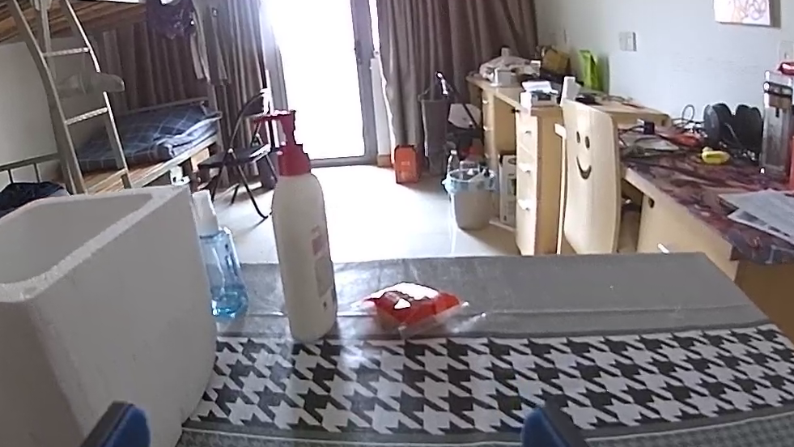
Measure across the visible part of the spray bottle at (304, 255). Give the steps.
Real size ≈ 19.5 cm
Opposite edges: (281, 111), (318, 338)
Size in the image = √((318 - 281)² + (338 - 111)²) = 230 px
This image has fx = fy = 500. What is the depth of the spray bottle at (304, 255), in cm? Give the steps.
Distance from the camera = focal length · real size / size in the image = 500 · 19.5 / 230 = 42.4 cm
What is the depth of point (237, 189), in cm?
352.5
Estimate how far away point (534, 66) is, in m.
2.572
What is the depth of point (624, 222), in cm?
96.5
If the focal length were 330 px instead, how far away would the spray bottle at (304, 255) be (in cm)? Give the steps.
Distance from the camera = focal length · real size / size in the image = 330 · 19.5 / 230 = 28.0 cm
